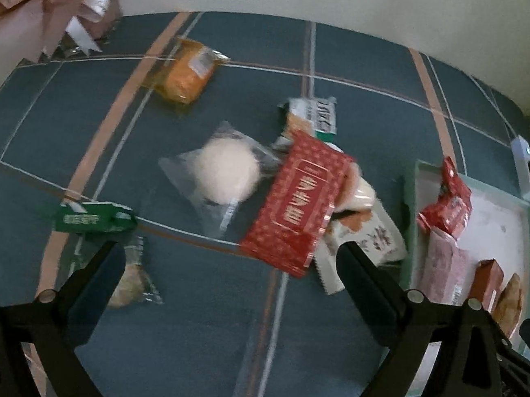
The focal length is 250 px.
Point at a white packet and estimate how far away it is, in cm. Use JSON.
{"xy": [217, 175], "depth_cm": 19.8}
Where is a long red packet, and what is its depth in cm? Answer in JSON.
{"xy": [287, 229], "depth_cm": 19.8}
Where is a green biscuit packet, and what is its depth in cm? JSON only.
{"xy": [75, 218], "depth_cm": 18.7}
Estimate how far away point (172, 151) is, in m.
0.258
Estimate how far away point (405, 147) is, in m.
0.243
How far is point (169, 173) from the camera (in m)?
0.217
